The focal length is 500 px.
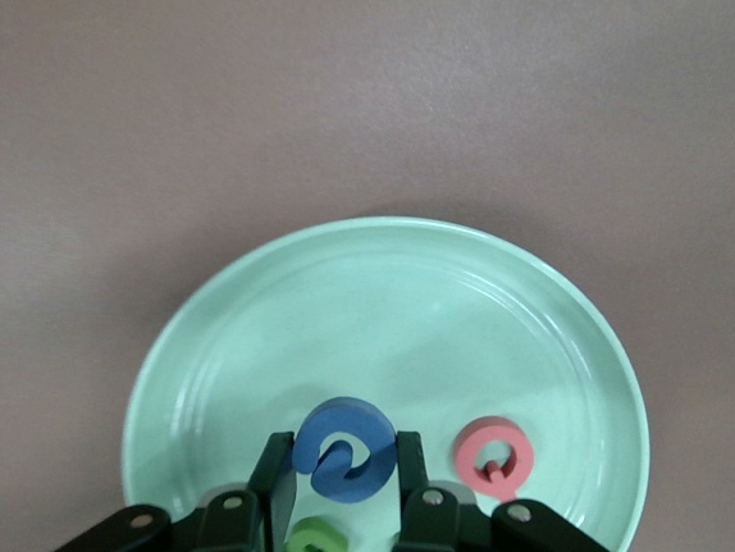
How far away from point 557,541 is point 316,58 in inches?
6.68

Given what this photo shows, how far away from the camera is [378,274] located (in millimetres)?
194

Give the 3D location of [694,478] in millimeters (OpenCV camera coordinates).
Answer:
(144, 89, 213)

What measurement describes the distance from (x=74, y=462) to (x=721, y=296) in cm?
28.1

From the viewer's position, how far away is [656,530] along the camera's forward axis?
21.8cm

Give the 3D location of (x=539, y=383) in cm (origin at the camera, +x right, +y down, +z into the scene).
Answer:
(7.0, 4.4, 20.1)

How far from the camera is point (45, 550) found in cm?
22.0

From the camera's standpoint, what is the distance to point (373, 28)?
0.598 feet

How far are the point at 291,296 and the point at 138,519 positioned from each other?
0.100 meters

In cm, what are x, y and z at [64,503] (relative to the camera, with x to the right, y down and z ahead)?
(-13.2, 10.0, 21.6)

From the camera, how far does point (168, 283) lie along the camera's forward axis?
0.655 feet

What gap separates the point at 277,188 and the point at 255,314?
5.0 centimetres

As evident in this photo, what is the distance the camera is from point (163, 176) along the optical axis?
0.193 metres

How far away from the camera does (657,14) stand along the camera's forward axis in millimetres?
180

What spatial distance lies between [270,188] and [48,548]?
189mm

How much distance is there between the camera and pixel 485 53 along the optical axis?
183mm

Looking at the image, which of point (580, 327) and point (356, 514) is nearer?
point (580, 327)

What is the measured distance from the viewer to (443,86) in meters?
0.186

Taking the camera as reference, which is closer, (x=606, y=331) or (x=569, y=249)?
(x=606, y=331)

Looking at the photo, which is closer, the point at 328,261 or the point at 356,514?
the point at 328,261

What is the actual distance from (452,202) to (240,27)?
4.04 inches
